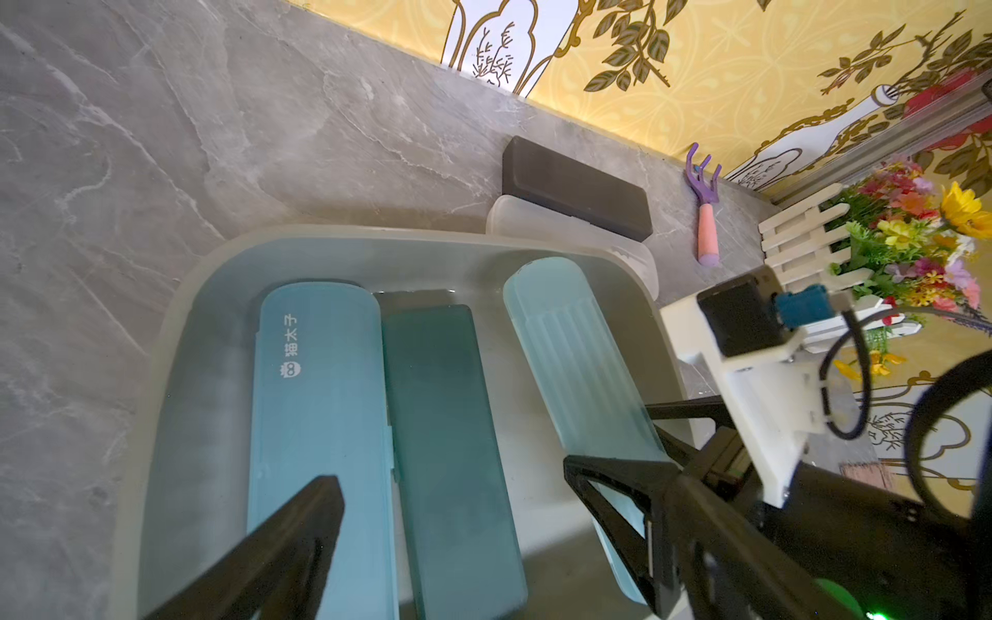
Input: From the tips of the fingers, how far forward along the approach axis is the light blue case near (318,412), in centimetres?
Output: Something like 9.8 centimeters.
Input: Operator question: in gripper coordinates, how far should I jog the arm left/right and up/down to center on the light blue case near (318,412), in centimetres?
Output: It's 11.0 centimeters left and 6.4 centimeters down in the gripper's frame.
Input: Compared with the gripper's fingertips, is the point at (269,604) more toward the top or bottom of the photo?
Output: The point at (269,604) is nearer the bottom of the photo than the gripper's fingertips.
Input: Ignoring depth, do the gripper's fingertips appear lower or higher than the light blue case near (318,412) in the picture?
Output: In the picture, the gripper's fingertips appear lower than the light blue case near (318,412).
